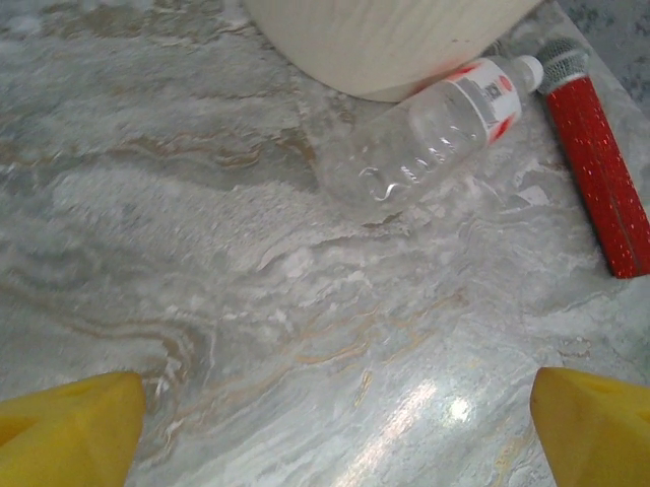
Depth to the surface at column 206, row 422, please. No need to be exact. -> 22 cm.
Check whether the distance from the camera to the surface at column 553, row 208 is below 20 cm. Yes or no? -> No.
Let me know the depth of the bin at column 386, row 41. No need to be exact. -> 26 cm.
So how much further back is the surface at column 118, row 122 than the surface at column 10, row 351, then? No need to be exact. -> 5 cm.
